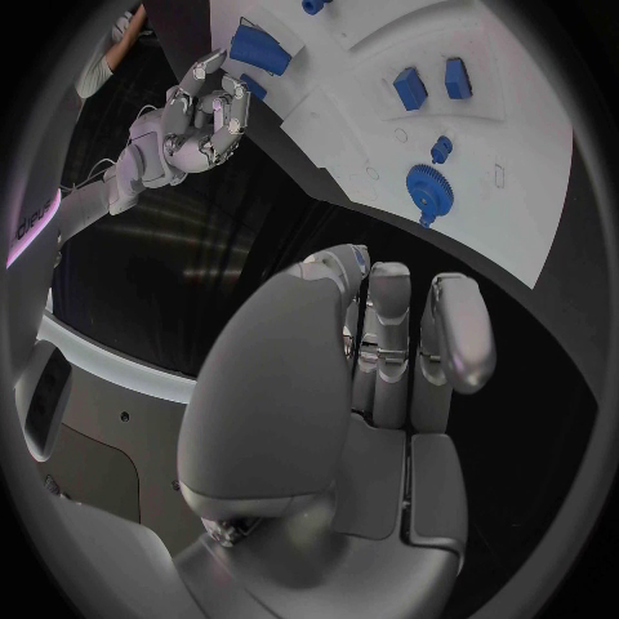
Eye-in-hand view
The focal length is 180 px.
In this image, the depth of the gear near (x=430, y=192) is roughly 0.15 metres.
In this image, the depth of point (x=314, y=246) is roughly 0.83 metres.
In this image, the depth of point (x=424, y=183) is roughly 0.15 metres.
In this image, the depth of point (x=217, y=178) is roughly 0.69 metres.
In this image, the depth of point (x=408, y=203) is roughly 0.22 metres.
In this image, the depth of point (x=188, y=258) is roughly 0.79 metres.
